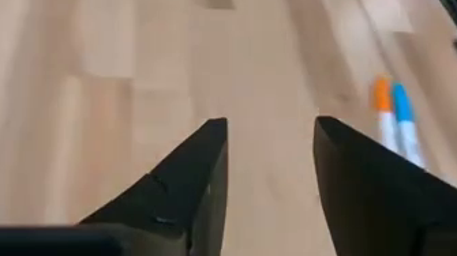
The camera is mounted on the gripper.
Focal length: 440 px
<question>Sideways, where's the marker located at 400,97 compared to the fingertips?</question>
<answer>right: 12.0 cm</answer>
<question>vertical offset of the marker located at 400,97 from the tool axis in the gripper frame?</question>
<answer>down: 9.0 cm</answer>
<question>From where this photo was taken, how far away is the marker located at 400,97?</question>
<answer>35.0 cm</answer>
